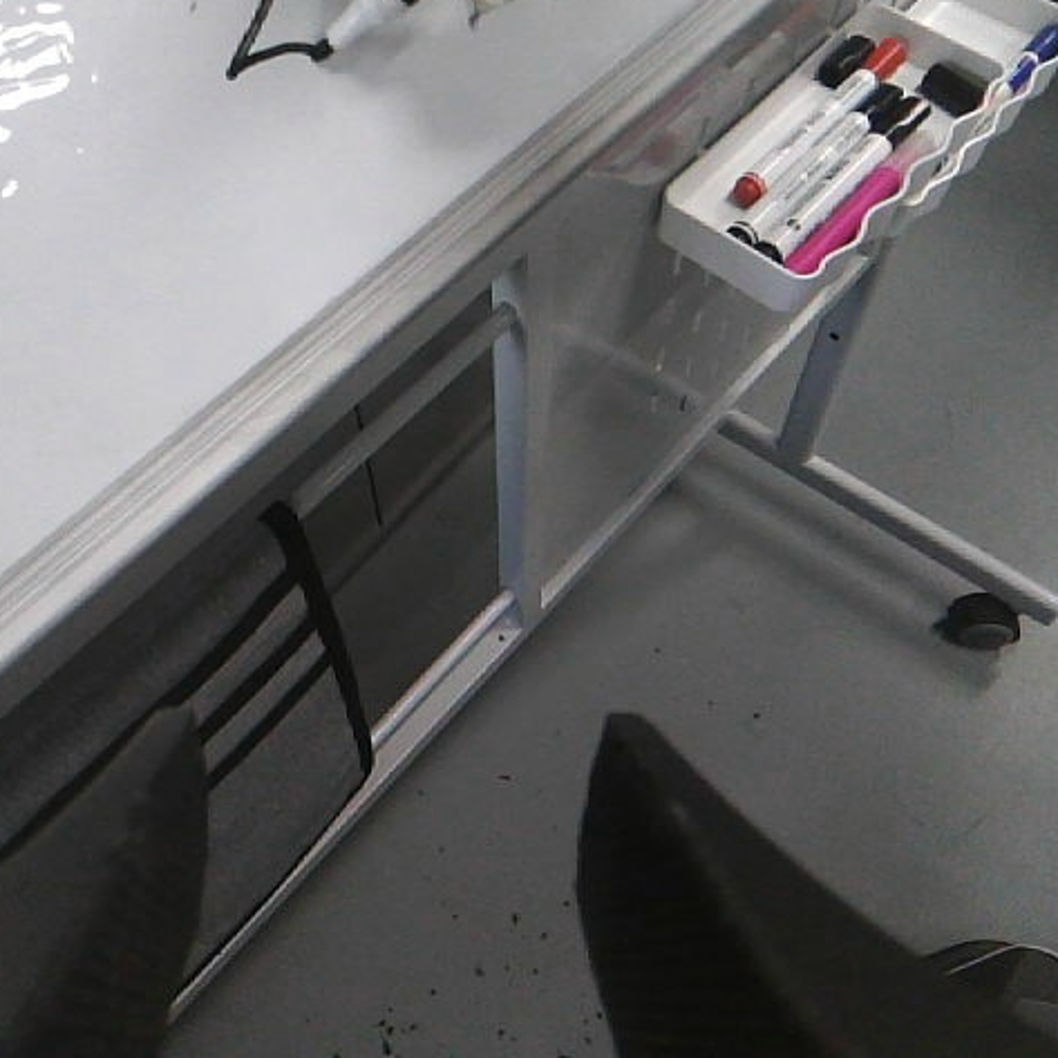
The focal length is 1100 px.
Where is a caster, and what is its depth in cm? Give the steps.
Pixel: (978, 622)
Opposite edges: (976, 593), (976, 649)
Apparent span = 649 - 593 = 56 px
Real span ~ 5.6 cm
Depth = focal length * real span / apparent span = 1100 * 5.6 / 56 = 110.0 cm
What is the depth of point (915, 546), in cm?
113.3
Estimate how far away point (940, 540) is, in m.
1.11
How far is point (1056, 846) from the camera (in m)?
1.01
